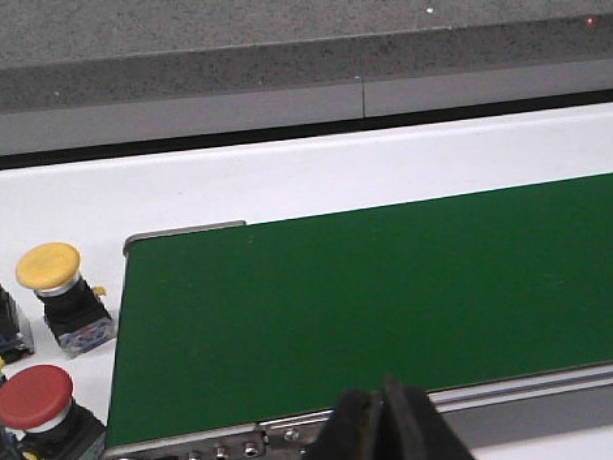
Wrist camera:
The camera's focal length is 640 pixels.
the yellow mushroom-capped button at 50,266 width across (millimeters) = 38
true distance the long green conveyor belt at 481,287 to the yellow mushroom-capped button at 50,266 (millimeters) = 266
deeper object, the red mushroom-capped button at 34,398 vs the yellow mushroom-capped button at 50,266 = yellow mushroom-capped button
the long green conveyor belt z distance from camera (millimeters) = 389
